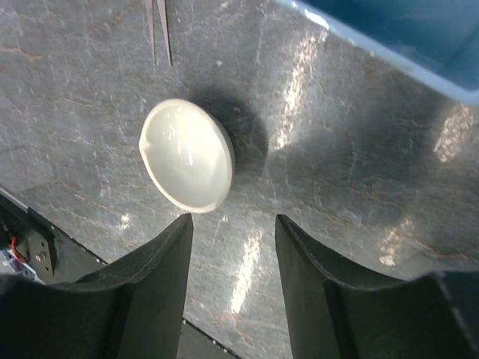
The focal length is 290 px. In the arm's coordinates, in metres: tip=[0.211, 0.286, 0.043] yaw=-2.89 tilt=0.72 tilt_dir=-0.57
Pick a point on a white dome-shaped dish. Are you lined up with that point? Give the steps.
White dome-shaped dish: pixel (187, 152)
Going straight down, the gripper lands at: (261, 198)
Offset right in the image ≈ -0.042 m
Offset up in the image ≈ 0.026 m
Image right, in the arm's axes = (cos(yaw), sin(yaw)) = (cos(-2.89), sin(-2.89)) = (-0.969, -0.249)
Image up, in the arm's axes = (-sin(yaw), cos(yaw)) = (0.249, -0.969)
Move = offset right * image right + offset up * image up = -0.042 * (-0.969, -0.249) + 0.026 * (0.249, -0.969) = (0.047, -0.015) m
Target = tip + move = (0.211, 0.286) + (0.047, -0.015) = (0.258, 0.271) m
Length of the move = sqrt(0.047^2 + (-0.015)^2) = 0.049 m
Lined up (within 0.02 m)? 0.049 >= 0.02, so no
